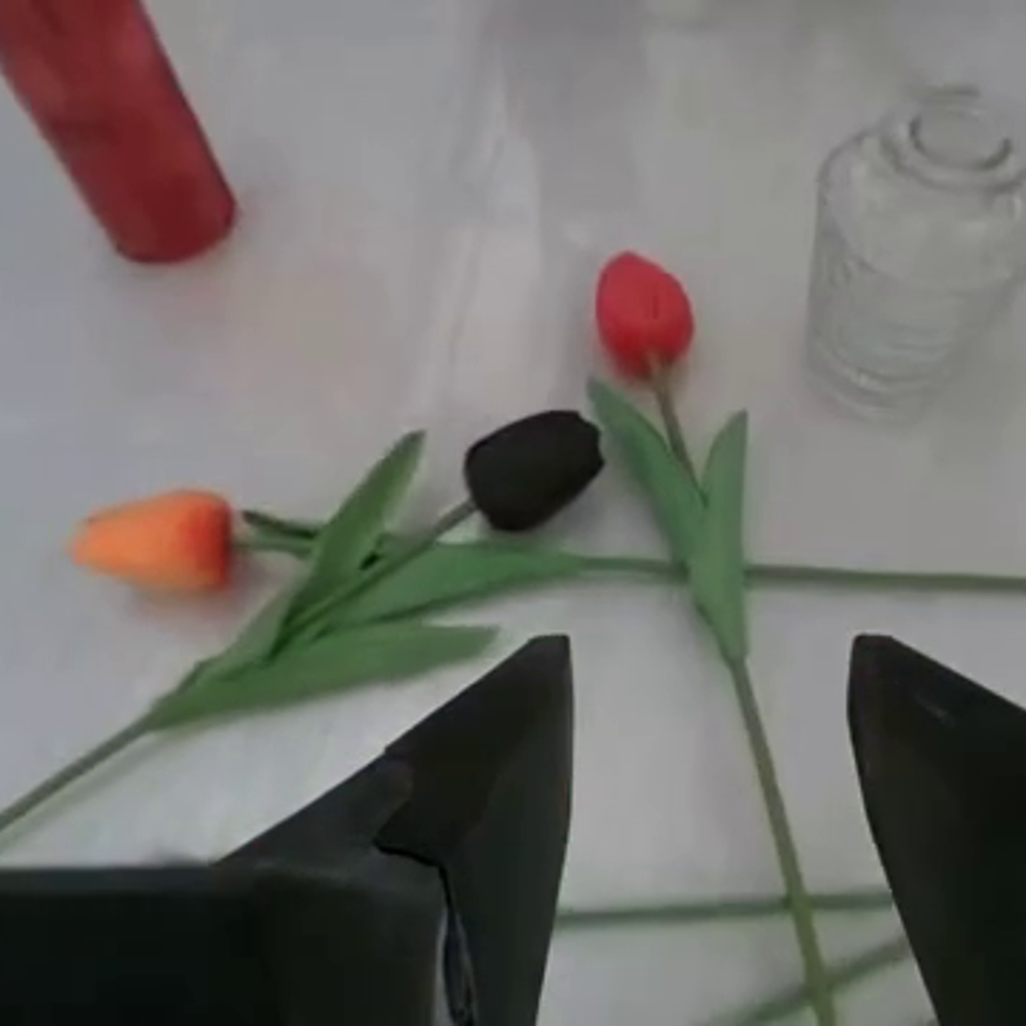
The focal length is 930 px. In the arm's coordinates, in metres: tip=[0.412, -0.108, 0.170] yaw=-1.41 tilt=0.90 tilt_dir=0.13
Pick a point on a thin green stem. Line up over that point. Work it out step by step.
Thin green stem: pixel (716, 910)
Where the gripper would land: (646, 914)
Offset right in the picture ≈ 0.019 m
Offset up in the picture ≈ 0.001 m
Picture right, in the arm's axes = (cos(yaw), sin(yaw)) = (cos(-1.41), sin(-1.41)) = (0.160, -0.987)
Picture up, in the arm's axes = (-sin(yaw), cos(yaw)) = (0.987, 0.160)
Move = offset right × picture right + offset up × picture up = 0.019 × (0.160, -0.987) + 0.001 × (0.987, 0.160) = (0.004, -0.019) m
New position = tip + move = (0.412, -0.108) + (0.004, -0.019) = (0.416, -0.127) m
Distance to move = √(0.004² + (-0.019)²) = 0.019 m
Lined up to begin with (within 0.02 m)? 0.019 < 0.02, so yes
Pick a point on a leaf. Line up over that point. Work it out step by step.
Leaf: pixel (394, 651)
Where the gripper would land: (646, 914)
Offset right in the picture ≈ -0.075 m
Offset up in the picture ≈ 0.071 m
Picture right, in the arm's axes = (cos(yaw), sin(yaw)) = (cos(-1.41), sin(-1.41)) = (0.160, -0.987)
Picture up, in the arm's axes = (-sin(yaw), cos(yaw)) = (0.987, 0.160)
Move = offset right × picture right + offset up × picture up = -0.075 × (0.160, -0.987) + 0.071 × (0.987, 0.160) = (0.058, 0.085) m
New position = tip + move = (0.412, -0.108) + (0.058, 0.085) = (0.470, -0.023) m
Distance to move = √(0.058² + 0.085²) = 0.103 m
Lined up to begin with (within 0.02 m)? 0.103 ≥ 0.02, so no
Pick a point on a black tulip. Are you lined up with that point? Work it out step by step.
Black tulip: pixel (534, 460)
Where the gripper would land: (646, 914)
Offset right in the picture ≈ -0.035 m
Offset up in the picture ≈ 0.124 m
Picture right, in the arm's axes = (cos(yaw), sin(yaw)) = (cos(-1.41), sin(-1.41)) = (0.160, -0.987)
Picture up, in the arm's axes = (-sin(yaw), cos(yaw)) = (0.987, 0.160)
Move = offset right × picture right + offset up × picture up = -0.035 × (0.160, -0.987) + 0.124 × (0.987, 0.160) = (0.117, 0.054) m
New position = tip + move = (0.412, -0.108) + (0.117, 0.054) = (0.529, -0.054) m
Distance to move = √(0.117² + 0.054²) = 0.129 m
Lined up (within 0.02 m)? 0.129 ≥ 0.02, so no
